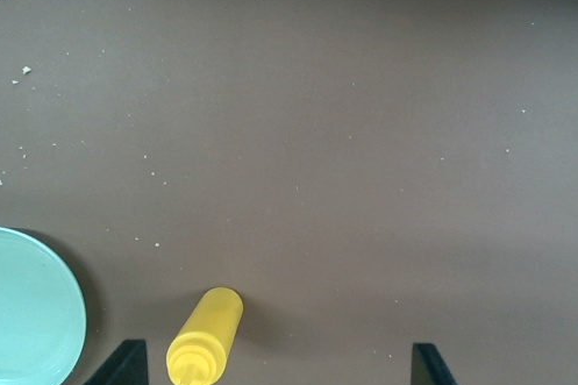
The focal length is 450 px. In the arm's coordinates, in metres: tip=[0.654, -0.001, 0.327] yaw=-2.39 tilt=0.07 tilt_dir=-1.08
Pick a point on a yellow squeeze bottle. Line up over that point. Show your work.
Yellow squeeze bottle: pixel (198, 353)
Spot straight below the gripper: (295, 230)
Gap right in the image ≈ -0.076 m
Gap up in the image ≈ -0.077 m
Image right, in the arm's axes = (cos(yaw), sin(yaw)) = (cos(-2.39), sin(-2.39)) = (-0.731, -0.683)
Image up, in the arm's axes = (-sin(yaw), cos(yaw)) = (0.683, -0.731)
Move = gap right × image right + gap up × image up = -0.076 × (-0.731, -0.683) + (-0.077) × (0.683, -0.731) = (0.003, 0.108) m
Goal = tip + move = (0.654, -0.001) + (0.003, 0.108) = (0.657, 0.107) m
Distance to move = √(0.003² + 0.108²) = 0.108 m
Lined up to begin with (within 0.02 m)? 0.108 ≥ 0.02, so no
